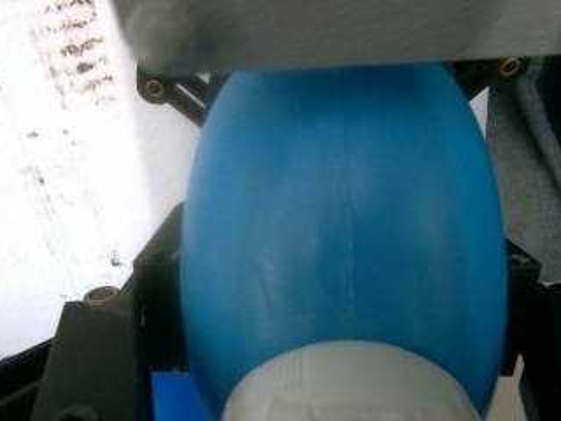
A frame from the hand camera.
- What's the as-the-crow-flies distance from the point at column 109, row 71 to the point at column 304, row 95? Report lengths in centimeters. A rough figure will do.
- About 21 cm apart.
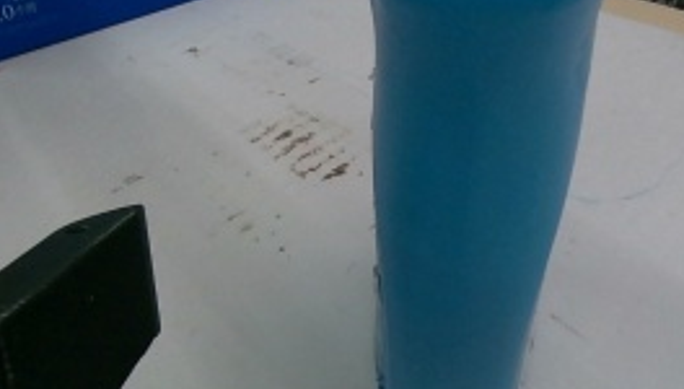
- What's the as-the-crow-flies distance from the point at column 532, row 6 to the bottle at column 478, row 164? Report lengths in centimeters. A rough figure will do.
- About 3 cm apart.
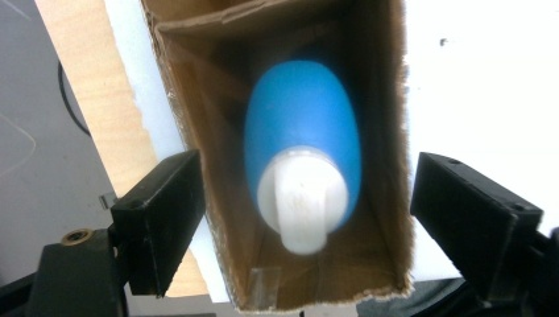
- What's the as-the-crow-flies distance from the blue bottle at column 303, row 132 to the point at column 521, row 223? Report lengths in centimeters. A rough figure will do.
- About 7 cm apart.
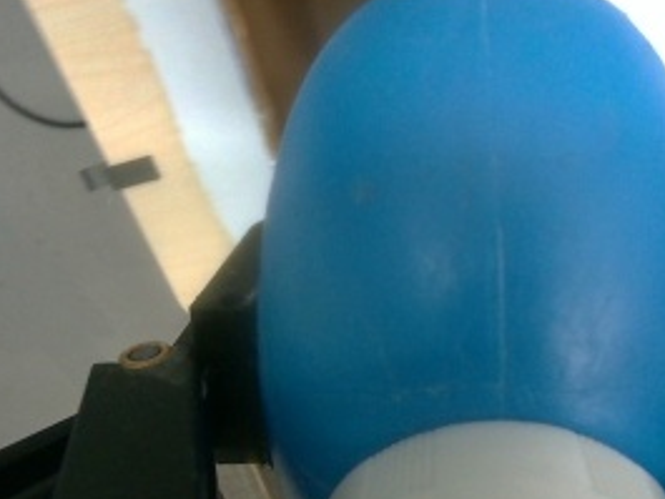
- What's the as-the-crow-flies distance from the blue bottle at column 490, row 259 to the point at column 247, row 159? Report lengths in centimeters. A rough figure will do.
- About 39 cm apart.
